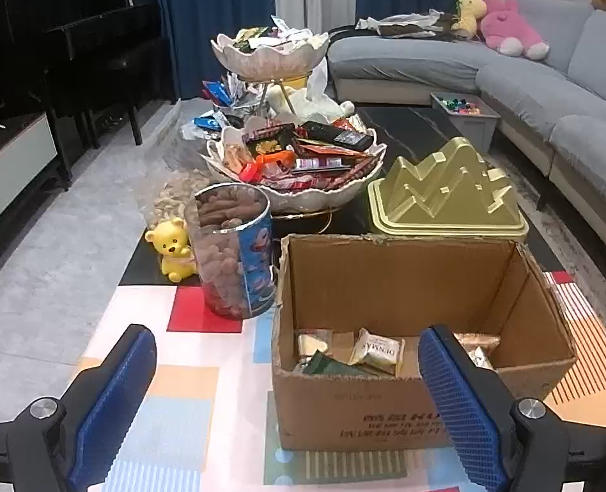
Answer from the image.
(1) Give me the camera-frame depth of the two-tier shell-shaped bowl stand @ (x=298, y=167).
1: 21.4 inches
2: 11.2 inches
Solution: 1
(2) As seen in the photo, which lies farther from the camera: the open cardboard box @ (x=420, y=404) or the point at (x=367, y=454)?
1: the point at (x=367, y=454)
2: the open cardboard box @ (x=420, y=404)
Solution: 1
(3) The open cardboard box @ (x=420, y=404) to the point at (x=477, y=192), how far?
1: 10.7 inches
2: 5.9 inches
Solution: 1
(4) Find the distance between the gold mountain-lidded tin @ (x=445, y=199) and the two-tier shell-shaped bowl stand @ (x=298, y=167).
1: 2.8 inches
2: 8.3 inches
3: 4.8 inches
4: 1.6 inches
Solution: 2
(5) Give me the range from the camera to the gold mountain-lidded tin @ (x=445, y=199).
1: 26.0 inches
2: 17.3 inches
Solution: 2
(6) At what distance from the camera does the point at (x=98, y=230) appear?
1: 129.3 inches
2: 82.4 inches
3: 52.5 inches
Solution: 3
